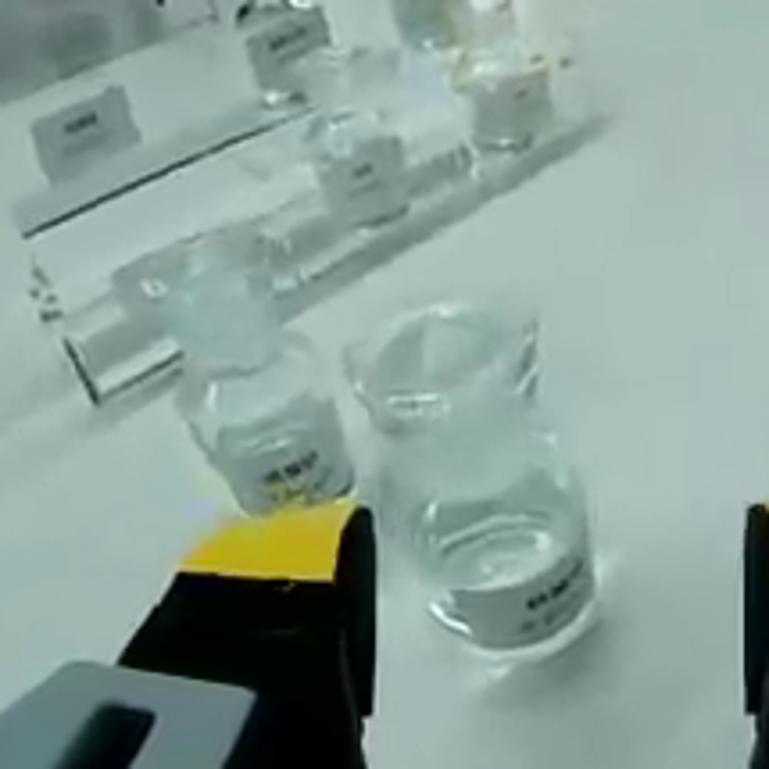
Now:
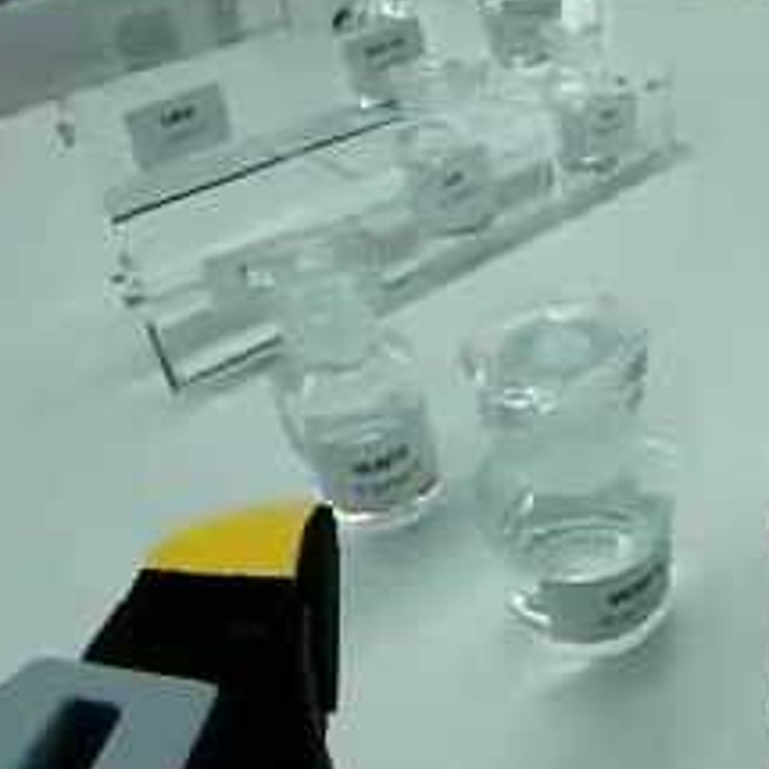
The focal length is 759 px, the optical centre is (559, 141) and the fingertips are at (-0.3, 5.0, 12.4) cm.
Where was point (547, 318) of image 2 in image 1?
[435, 315]
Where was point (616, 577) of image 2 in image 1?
[537, 580]
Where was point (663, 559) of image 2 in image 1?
[583, 557]
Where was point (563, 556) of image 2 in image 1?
[482, 558]
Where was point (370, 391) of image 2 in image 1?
[278, 396]
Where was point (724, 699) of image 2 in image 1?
[657, 702]
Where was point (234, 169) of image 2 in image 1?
[142, 174]
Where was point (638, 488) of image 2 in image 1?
[552, 482]
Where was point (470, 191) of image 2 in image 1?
[380, 181]
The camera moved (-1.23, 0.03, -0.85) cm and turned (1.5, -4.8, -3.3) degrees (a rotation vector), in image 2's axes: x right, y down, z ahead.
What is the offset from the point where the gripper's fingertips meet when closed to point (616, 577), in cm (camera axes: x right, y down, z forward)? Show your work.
In image 1: (537, 580)
Lens distortion: too large to triangulate
Estimated depth ~ 15.2 cm
Right of the camera ~ 1.3 cm
Down from the camera ~ 9.9 cm
From the fingertips = (right, down, depth) - fingertips = (1.3, 9.9, 15.2) - (-0.3, 5.0, 12.4) = (1.6, 4.9, 2.8) cm
Between the fingers? no
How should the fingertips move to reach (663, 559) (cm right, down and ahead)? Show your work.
In image 1: (583, 557)
Lens distortion: too large to triangulate
Estimated depth ~ 16.3 cm
Right of the camera ~ 2.5 cm
Down from the camera ~ 10.2 cm
From the fingertips = (right, down, depth) - fingertips = (2.5, 10.2, 16.3) - (-0.3, 5.0, 12.4) = (2.8, 5.2, 3.9) cm
Between the fingers? no
